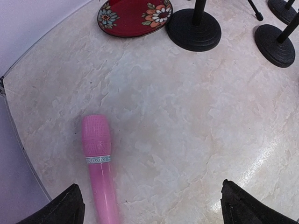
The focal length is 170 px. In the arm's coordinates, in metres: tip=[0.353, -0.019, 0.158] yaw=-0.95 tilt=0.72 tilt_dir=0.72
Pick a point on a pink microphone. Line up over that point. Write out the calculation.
Pink microphone: at (98, 163)
Where the gripper would land: (160, 171)
Error right in the image ≈ -0.085 m
Error up in the image ≈ 0.012 m
Image right, in the arm's axes = (cos(yaw), sin(yaw)) = (cos(-0.95), sin(-0.95)) = (0.582, -0.813)
Image up, in the arm's axes = (-sin(yaw), cos(yaw)) = (0.813, 0.582)
Move = error right · image right + error up · image up = -0.085 · (0.582, -0.813) + 0.012 · (0.813, 0.582) = (-0.040, 0.076) m
New position = tip + move = (0.353, -0.019) + (-0.040, 0.076) = (0.313, 0.057) m
Length of the move = √((-0.040)² + 0.076²) = 0.086 m
Lined up already (within 0.02 m)? 0.086 ≥ 0.02, so no
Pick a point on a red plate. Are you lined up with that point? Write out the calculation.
Red plate: at (133, 11)
Where the gripper would land: (160, 171)
Error right in the image ≈ -0.045 m
Error up in the image ≈ 0.316 m
Image right, in the arm's axes = (cos(yaw), sin(yaw)) = (cos(-0.95), sin(-0.95)) = (0.582, -0.813)
Image up, in the arm's axes = (-sin(yaw), cos(yaw)) = (0.813, 0.582)
Move = error right · image right + error up · image up = -0.045 · (0.582, -0.813) + 0.316 · (0.813, 0.582) = (0.231, 0.220) m
New position = tip + move = (0.353, -0.019) + (0.231, 0.220) = (0.584, 0.201) m
Length of the move = √(0.231² + 0.220²) = 0.319 m
Lined up (within 0.02 m)? 0.319 ≥ 0.02, so no
